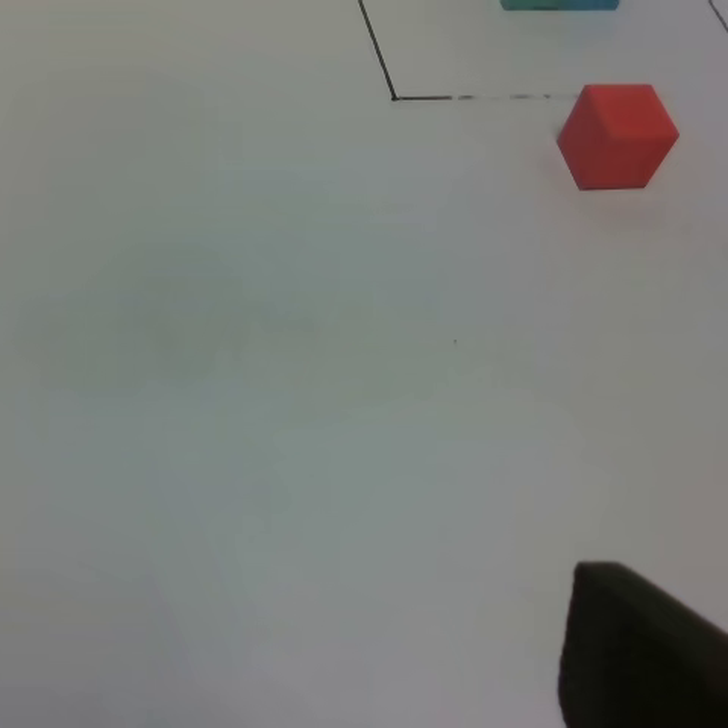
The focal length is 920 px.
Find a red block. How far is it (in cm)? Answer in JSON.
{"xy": [618, 135], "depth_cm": 47.6}
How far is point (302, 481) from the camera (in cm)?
38.8
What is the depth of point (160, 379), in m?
0.410
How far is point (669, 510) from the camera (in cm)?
39.9
